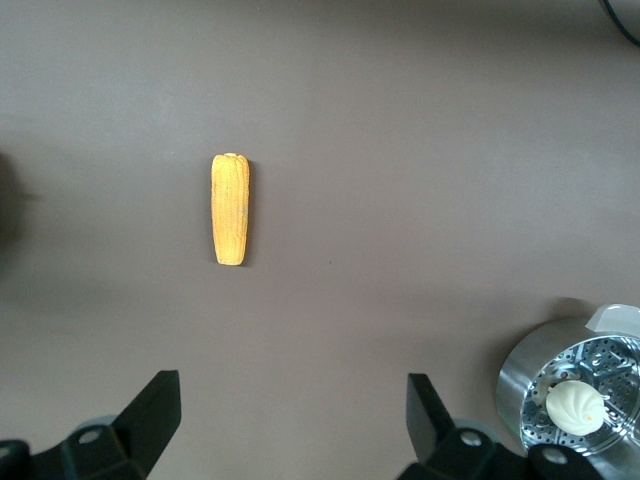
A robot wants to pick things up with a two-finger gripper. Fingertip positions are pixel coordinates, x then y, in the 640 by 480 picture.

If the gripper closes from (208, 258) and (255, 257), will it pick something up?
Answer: No

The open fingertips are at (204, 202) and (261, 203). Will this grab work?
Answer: Yes

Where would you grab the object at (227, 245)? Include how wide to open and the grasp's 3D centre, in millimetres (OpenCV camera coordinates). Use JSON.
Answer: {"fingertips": [[208, 208], [256, 210]], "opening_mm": 69, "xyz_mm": [-129, -46, 556]}

